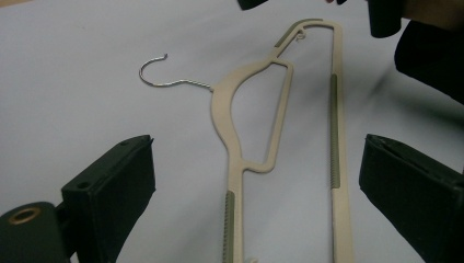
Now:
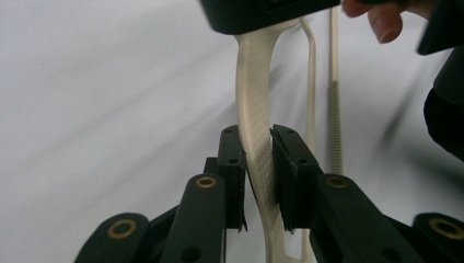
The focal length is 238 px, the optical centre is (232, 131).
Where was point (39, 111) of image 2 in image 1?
[132, 102]
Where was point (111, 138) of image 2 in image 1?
[174, 114]
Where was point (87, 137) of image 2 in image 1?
[160, 114]
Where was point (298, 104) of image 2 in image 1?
[299, 89]
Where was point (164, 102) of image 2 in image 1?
[205, 93]
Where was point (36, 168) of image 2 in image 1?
[134, 130]
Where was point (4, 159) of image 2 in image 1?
[118, 126]
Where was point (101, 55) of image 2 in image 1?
[163, 72]
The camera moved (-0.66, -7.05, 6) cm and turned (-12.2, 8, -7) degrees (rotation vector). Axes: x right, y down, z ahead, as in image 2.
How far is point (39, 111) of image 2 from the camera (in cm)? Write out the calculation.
In image 1: (132, 102)
Lens distortion: small
Corrected for the turn = (132, 102) rotated by (12.2, -8, 7) degrees = (91, 28)
Shift in y = 28 - 111 = -83 px
Pixels from centre = 28 - 131 = -103 px
Depth = (focal length · move down - pixels from centre · move ahead) / shift = (238 · (-7.05) - (-103) · 6) / (-83) = (-1677.9 - (-618)) / (-83) = -1059.9 / (-83) = 12.8 cm
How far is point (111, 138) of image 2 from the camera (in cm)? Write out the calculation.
In image 1: (174, 114)
Lens distortion: small
Corrected for the turn = (174, 114) rotated by (12.2, -8, 7) degrees = (140, 50)
Shift in y = 50 - 138 = -88 px
Pixels from centre = 50 - 131 = -81 px
Depth = (focal length · move down - pixels from centre · move ahead) / shift = (238 · (-7.05) - (-81) · 6) / (-88) = (-1677.9 - (-486)) / (-88) = -1191.9 / (-88) = 13.5 cm
